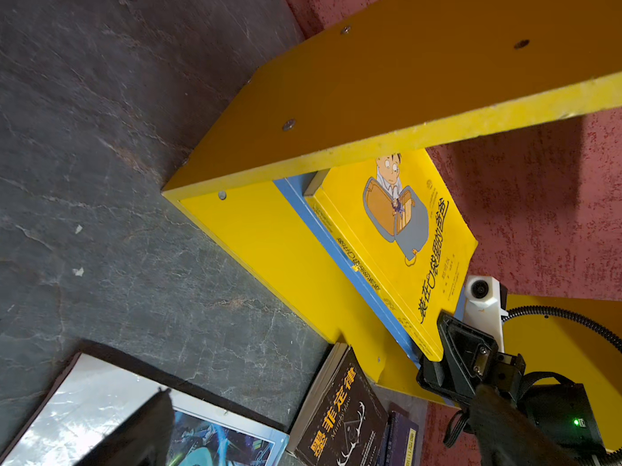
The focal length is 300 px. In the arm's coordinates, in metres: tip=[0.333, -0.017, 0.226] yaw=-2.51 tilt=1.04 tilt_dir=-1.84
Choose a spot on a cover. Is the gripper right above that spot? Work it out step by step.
Cover: pixel (223, 457)
Where the gripper would land: (81, 327)
Gap right in the image ~ 0.124 m
Gap up in the image ~ -0.138 m
Image right, in the arm's axes = (cos(yaw), sin(yaw)) = (cos(-2.51), sin(-2.51)) = (-0.807, -0.590)
Image up, in the arm's axes = (-sin(yaw), cos(yaw)) = (0.590, -0.807)
Move = gap right * image right + gap up * image up = 0.124 * (-0.807, -0.590) + (-0.138) * (0.590, -0.807) = (-0.181, 0.038) m
New position = tip + move = (0.333, -0.017) + (-0.181, 0.038) = (0.152, 0.021) m
Distance to move = sqrt((-0.181)**2 + 0.038**2) = 0.185 m
Lined up (within 0.02 m)? 0.185 >= 0.02, so no
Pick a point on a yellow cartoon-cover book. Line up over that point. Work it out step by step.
Yellow cartoon-cover book: pixel (381, 203)
Where the gripper would land: (81, 327)
Gap right in the image ~ 0.147 m
Gap up in the image ~ 0.089 m
Image right, in the arm's axes = (cos(yaw), sin(yaw)) = (cos(-2.51), sin(-2.51)) = (-0.807, -0.590)
Image up, in the arm's axes = (-sin(yaw), cos(yaw)) = (0.590, -0.807)
Move = gap right * image right + gap up * image up = 0.147 * (-0.807, -0.590) + 0.089 * (0.590, -0.807) = (-0.066, -0.159) m
New position = tip + move = (0.333, -0.017) + (-0.066, -0.159) = (0.267, -0.176) m
Distance to move = sqrt((-0.066)**2 + (-0.159)**2) = 0.172 m
Lined up before moving (within 0.02 m)? 0.172 >= 0.02, so no
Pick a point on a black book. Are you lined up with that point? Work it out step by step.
Black book: pixel (340, 426)
Where the gripper would land: (81, 327)
Gap right in the image ~ 0.313 m
Gap up in the image ~ -0.177 m
Image right, in the arm's axes = (cos(yaw), sin(yaw)) = (cos(-2.51), sin(-2.51)) = (-0.807, -0.590)
Image up, in the arm's axes = (-sin(yaw), cos(yaw)) = (0.590, -0.807)
Move = gap right * image right + gap up * image up = 0.313 * (-0.807, -0.590) + (-0.177) * (0.590, -0.807) = (-0.357, -0.042) m
New position = tip + move = (0.333, -0.017) + (-0.357, -0.042) = (-0.024, -0.059) m
Distance to move = sqrt((-0.357)**2 + (-0.042)**2) = 0.359 m
Lined up (within 0.02 m)? 0.359 >= 0.02, so no
